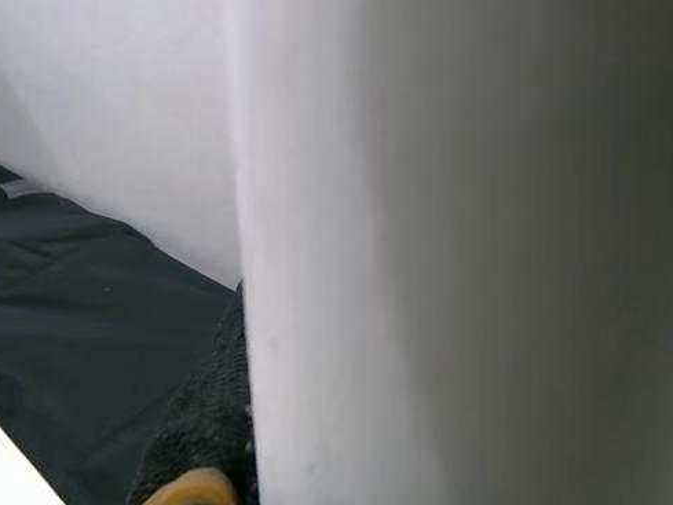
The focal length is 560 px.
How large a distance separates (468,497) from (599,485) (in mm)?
14

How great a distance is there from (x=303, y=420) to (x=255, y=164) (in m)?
0.029

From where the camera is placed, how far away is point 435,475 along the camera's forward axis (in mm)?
61

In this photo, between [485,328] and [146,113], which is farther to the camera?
[146,113]

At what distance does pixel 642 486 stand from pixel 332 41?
0.057 metres

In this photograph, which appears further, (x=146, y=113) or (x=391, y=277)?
(x=146, y=113)

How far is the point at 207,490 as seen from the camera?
65 mm

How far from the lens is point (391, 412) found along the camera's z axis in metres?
0.059

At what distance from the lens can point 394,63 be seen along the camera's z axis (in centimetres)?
4.8

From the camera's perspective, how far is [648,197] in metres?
0.049

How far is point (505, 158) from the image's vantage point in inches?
1.90

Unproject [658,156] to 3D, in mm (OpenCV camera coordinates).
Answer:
(28, -8, 47)

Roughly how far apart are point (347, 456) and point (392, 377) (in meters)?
0.012

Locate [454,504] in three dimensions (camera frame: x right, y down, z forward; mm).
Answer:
(13, 28, 62)

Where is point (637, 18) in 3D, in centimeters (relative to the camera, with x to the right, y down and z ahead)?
(2.4, -1.9, 4.4)

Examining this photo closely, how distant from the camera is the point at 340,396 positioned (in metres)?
0.060

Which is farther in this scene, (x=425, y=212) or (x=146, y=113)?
(x=146, y=113)

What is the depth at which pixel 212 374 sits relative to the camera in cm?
7.6

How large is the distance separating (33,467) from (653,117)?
1.020ft

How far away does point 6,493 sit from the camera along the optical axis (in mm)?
263

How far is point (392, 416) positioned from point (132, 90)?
45.9cm
